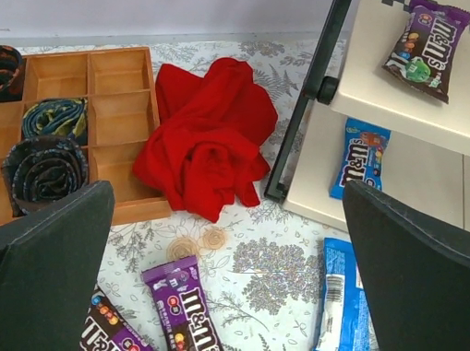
the blue candy bag at (x=366, y=139) offset from gripper (L/R): 18.1 centimeters to the right.
the blue candy bag at (x=366, y=139) approach depth from fingertips: 26.5 centimeters.
